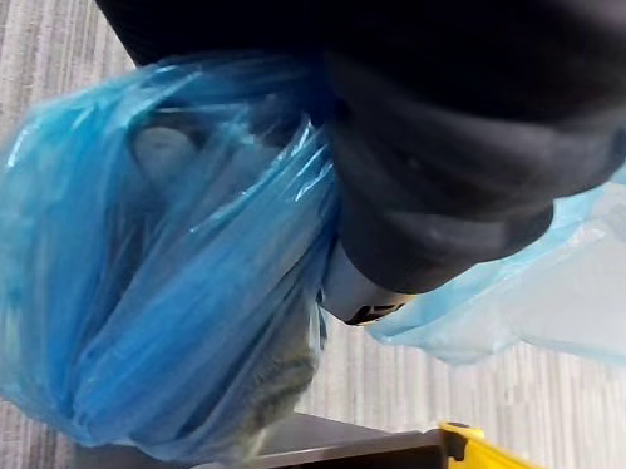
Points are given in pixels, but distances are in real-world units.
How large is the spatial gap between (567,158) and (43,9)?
0.748 metres

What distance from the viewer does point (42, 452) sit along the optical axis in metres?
0.525

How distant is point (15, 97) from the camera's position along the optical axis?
22.13 inches

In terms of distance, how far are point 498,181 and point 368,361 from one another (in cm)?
83.8

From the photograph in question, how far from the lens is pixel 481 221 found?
0.067 metres

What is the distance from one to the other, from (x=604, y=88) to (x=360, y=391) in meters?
0.850

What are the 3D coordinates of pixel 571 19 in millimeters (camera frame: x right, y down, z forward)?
(31, -26, 43)

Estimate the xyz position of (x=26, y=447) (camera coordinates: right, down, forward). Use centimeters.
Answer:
(-36.5, 27.4, 51.9)

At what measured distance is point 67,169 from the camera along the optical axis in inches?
3.84

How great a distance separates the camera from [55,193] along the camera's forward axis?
0.100 m

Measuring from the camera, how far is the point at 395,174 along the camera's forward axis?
67 millimetres

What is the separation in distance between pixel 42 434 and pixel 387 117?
656mm

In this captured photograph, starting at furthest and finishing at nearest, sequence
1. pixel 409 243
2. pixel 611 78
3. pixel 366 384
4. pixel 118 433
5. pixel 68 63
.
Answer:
1. pixel 366 384
2. pixel 68 63
3. pixel 118 433
4. pixel 409 243
5. pixel 611 78

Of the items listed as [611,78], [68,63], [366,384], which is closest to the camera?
[611,78]

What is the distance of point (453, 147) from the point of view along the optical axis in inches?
2.28

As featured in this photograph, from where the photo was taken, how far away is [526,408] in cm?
116.7

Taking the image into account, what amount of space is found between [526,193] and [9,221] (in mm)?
125

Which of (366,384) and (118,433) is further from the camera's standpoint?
(366,384)

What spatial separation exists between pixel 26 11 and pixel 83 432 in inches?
26.97

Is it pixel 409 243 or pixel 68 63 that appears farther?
pixel 68 63

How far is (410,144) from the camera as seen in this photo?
0.204 ft

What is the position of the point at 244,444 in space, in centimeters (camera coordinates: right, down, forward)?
(-2.1, 6.4, 11.6)
